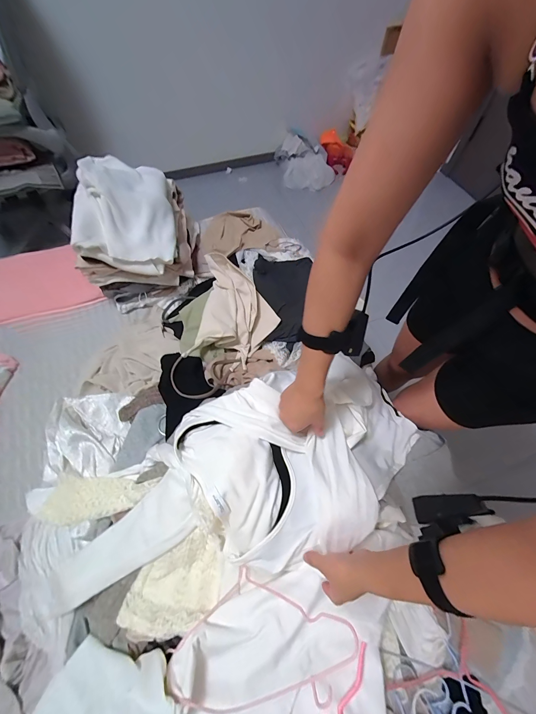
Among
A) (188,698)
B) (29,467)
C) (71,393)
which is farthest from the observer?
(71,393)

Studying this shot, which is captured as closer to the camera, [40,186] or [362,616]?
[362,616]

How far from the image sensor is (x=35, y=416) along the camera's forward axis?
718mm

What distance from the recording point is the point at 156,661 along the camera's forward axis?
0.444m

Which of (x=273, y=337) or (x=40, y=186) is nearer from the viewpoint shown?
(x=273, y=337)

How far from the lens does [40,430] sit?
2.315 feet

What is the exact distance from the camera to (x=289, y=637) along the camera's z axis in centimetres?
46.0

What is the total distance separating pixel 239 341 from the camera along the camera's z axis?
0.718 meters

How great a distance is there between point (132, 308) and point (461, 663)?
42.38 inches

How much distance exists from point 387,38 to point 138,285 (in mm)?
2092

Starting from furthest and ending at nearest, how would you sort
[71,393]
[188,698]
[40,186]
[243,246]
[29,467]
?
[40,186]
[243,246]
[71,393]
[29,467]
[188,698]

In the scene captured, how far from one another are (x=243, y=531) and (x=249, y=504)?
0.046 meters

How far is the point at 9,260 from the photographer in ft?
2.759

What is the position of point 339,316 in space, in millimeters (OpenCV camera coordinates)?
(96, -54, 385)

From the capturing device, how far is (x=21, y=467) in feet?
2.161

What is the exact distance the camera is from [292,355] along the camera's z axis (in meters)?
0.707

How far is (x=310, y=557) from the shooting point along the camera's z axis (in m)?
0.448

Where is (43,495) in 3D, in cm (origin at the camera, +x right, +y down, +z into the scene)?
(-47.4, 29.3, 61.0)

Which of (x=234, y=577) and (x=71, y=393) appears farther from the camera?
(x=71, y=393)

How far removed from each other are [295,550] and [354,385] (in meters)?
0.358

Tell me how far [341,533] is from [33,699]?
1.967 feet

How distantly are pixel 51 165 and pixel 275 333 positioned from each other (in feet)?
4.027

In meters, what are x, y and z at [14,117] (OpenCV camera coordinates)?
(-0.872, -0.827, 0.996)
